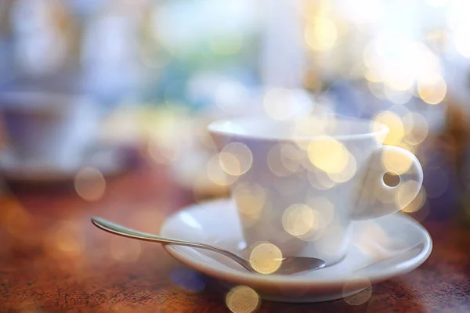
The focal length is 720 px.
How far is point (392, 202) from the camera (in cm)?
39.4
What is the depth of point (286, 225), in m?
0.39
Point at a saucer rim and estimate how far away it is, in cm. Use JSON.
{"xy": [289, 280], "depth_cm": 33.7}
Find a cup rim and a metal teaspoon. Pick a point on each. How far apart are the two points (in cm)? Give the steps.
Cup rim: pixel (357, 136), depth ≈ 37.6 cm
Metal teaspoon: pixel (283, 269), depth ≈ 37.4 cm
Offset across the image ≈ 8.0 cm
Depth offset = 37.6 - 37.4 = 0.2 cm
Straight-line distance = √(offset across the image² + depth offset²) = √(8.0² + 0.2²) = 8.0 cm
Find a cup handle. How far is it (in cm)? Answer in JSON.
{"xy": [383, 192], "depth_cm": 39.5}
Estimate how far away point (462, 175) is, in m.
0.48
